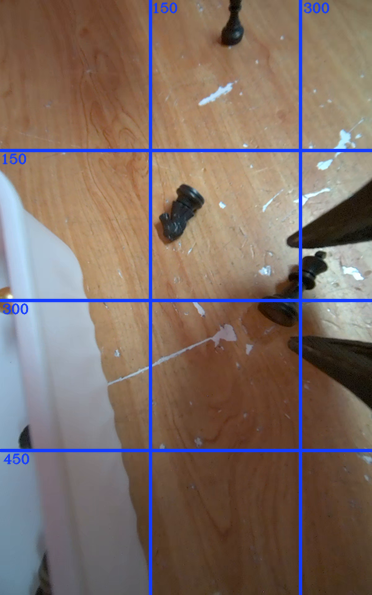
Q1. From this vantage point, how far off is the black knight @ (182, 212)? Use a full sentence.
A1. In this image, the depth of the black knight @ (182, 212) is roughly 127 millimeters.

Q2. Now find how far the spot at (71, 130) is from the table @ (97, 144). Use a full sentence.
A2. As the crow flies, the table @ (97, 144) to the spot at (71, 130) is 26 millimeters.

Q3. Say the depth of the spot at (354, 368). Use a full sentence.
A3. The distance between the lens and the spot at (354, 368) is 61 millimeters.

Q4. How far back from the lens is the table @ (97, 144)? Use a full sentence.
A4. The table @ (97, 144) appears at a camera distance of 156 millimeters.

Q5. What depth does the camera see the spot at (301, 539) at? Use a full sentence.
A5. The depth of the spot at (301, 539) is 98 millimeters.

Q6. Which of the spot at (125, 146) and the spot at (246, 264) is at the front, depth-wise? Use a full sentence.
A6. Out of the spot at (125, 146) and the spot at (246, 264), closest to the camera is the spot at (246, 264).

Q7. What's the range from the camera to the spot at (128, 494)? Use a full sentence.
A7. The camera sees the spot at (128, 494) at a depth of 100 millimeters.

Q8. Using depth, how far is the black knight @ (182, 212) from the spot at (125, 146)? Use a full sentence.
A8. From the black knight @ (182, 212) to the spot at (125, 146) it is 74 millimeters.

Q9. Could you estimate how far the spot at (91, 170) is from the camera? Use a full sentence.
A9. The camera sees the spot at (91, 170) at a depth of 152 millimeters.

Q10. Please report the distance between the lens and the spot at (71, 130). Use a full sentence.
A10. The z-distance from the camera to the spot at (71, 130) is 161 millimeters.

